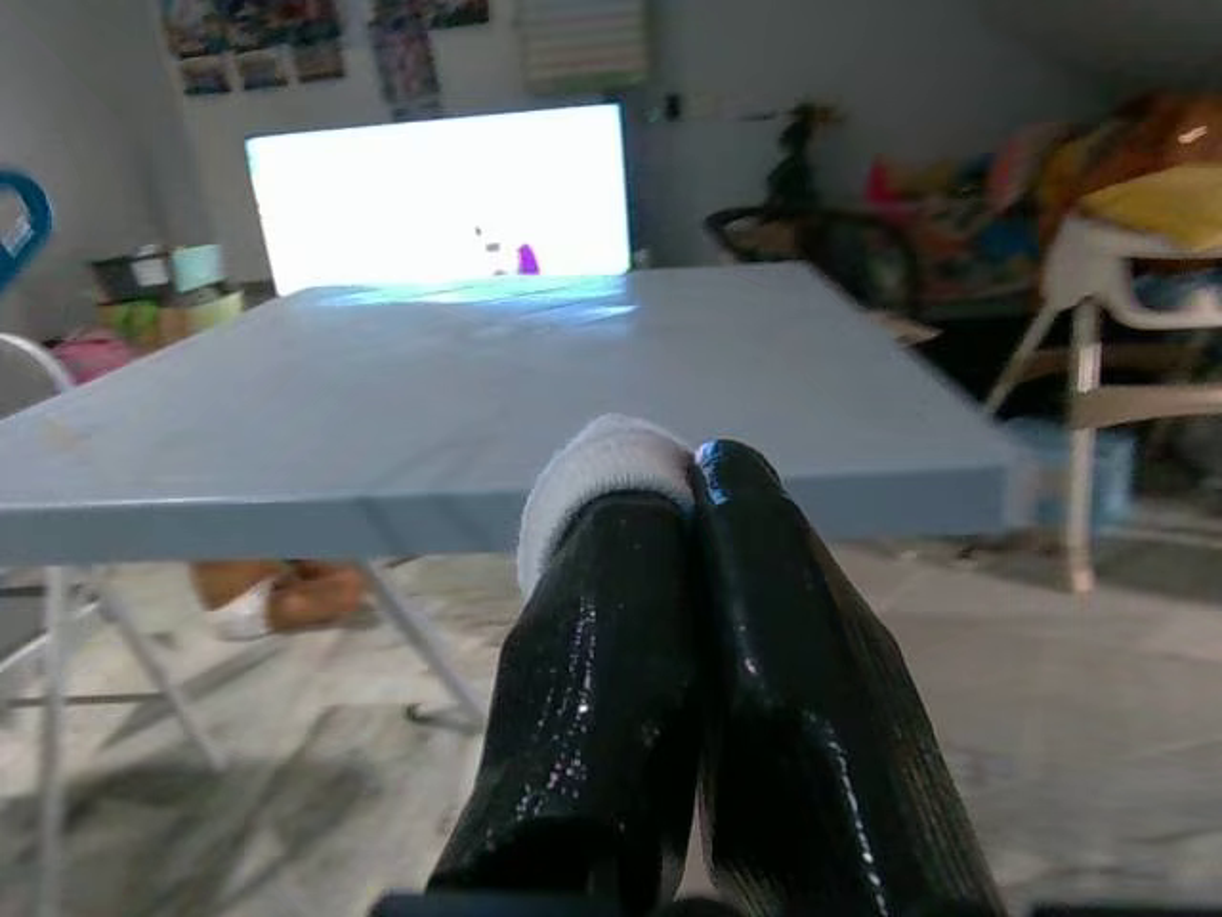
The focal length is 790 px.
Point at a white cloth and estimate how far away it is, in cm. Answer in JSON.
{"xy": [596, 470], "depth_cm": 8.7}
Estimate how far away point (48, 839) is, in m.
0.90
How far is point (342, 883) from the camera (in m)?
1.02
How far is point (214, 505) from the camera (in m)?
0.48
